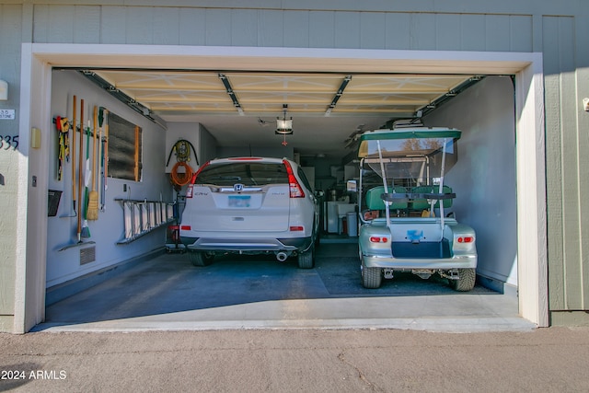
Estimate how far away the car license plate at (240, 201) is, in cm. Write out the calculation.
Opposite edges: (228, 201), (250, 201)
True size ≈ 31.4 cm
Apparent size = 250 − 228 = 22 px
Focal length ≈ 360 px
Depth = focal length × true size / apparent size = 360 × 31.4 / 22 = 513.8 cm
